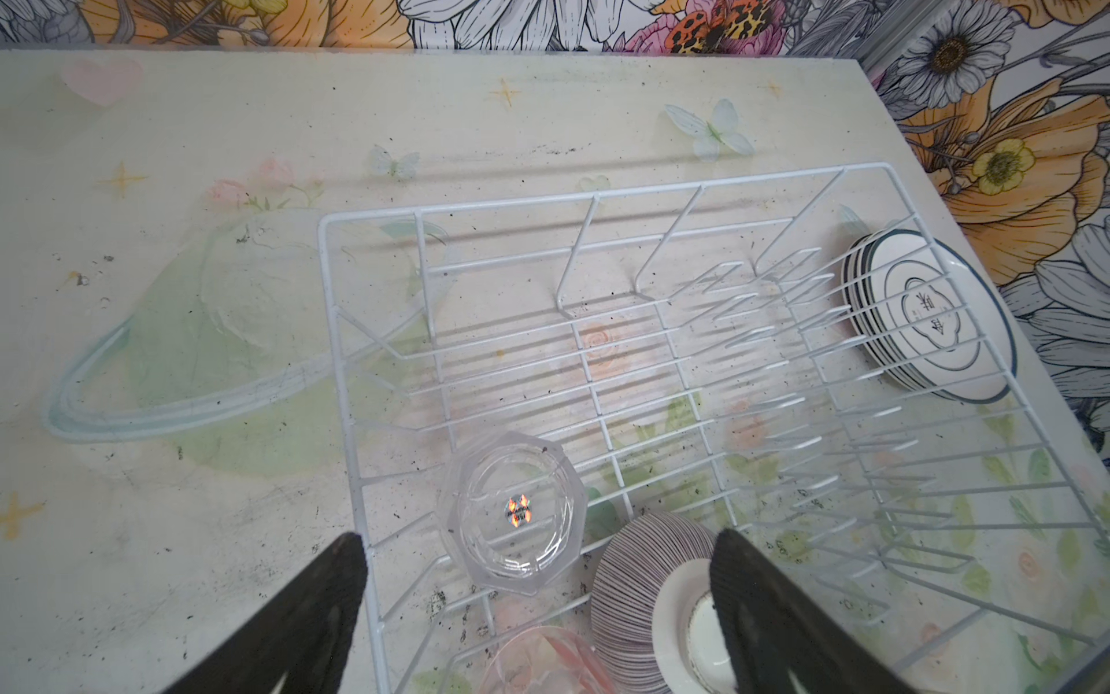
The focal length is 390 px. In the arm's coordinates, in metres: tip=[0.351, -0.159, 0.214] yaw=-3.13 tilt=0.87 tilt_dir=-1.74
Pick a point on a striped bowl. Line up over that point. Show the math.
Striped bowl: pixel (649, 570)
Going straight down, the gripper lands at: (494, 533)
Offset right in the image ~ 0.100 m
Offset up in the image ~ -0.024 m
Image right, in the arm's axes = (cos(yaw), sin(yaw)) = (cos(-3.13), sin(-3.13)) = (-1.000, -0.012)
Image up, in the arm's axes = (-sin(yaw), cos(yaw)) = (0.012, -1.000)
Move = offset right * image right + offset up * image up = 0.100 * (-1.000, -0.012) + (-0.024) * (0.012, -1.000) = (-0.100, 0.023) m
Goal = tip + move = (0.351, -0.159) + (-0.100, 0.023) = (0.251, -0.136) m
Distance to move = sqrt((-0.100)**2 + 0.023**2) = 0.103 m
Lined up already (within 0.02 m)? 0.103 >= 0.02, so no
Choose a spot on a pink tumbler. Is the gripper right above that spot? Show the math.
Pink tumbler: pixel (540, 660)
Going straight down, the gripper lands at: (494, 533)
Offset right in the image ~ 0.047 m
Offset up in the image ~ -0.080 m
Image right, in the arm's axes = (cos(yaw), sin(yaw)) = (cos(-3.13), sin(-3.13)) = (-1.000, -0.012)
Image up, in the arm's axes = (-sin(yaw), cos(yaw)) = (0.012, -1.000)
Move = offset right * image right + offset up * image up = 0.047 * (-1.000, -0.012) + (-0.080) * (0.012, -1.000) = (-0.048, 0.079) m
Goal = tip + move = (0.351, -0.159) + (-0.048, 0.079) = (0.303, -0.080) m
Distance to move = sqrt((-0.048)**2 + 0.079**2) = 0.092 m
Lined up (within 0.02 m)? 0.092 >= 0.02, so no
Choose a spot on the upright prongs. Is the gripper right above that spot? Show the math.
Upright prongs: pixel (744, 331)
Going straight down, the gripper lands at: (494, 533)
Offset right in the image ~ 0.254 m
Offset up in the image ~ 0.158 m
Image right, in the arm's axes = (cos(yaw), sin(yaw)) = (cos(-3.13), sin(-3.13)) = (-1.000, -0.012)
Image up, in the arm's axes = (-sin(yaw), cos(yaw)) = (0.012, -1.000)
Move = offset right * image right + offset up * image up = 0.254 * (-1.000, -0.012) + 0.158 * (0.012, -1.000) = (-0.252, -0.161) m
Goal = tip + move = (0.351, -0.159) + (-0.252, -0.161) = (0.099, -0.320) m
Distance to move = sqrt((-0.252)**2 + (-0.161)**2) = 0.299 m
Lined up (within 0.02 m)? 0.299 >= 0.02, so no
